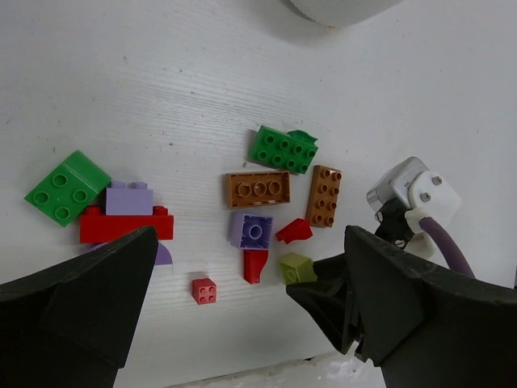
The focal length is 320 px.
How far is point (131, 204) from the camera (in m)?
0.226
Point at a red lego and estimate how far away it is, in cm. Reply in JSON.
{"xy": [99, 228], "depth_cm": 21.8}
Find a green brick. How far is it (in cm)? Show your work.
Location: (69, 189)
Edge pixels: (44, 212), (93, 163)
Apparent span = √((93 - 44)² + (212 - 163)²) = 69 px
Real span ≈ 4.7 cm
Depth = focal length · real span / apparent span = 320 · 4.7 / 69 = 21.8 cm
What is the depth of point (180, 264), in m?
0.279
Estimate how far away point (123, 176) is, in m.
0.251
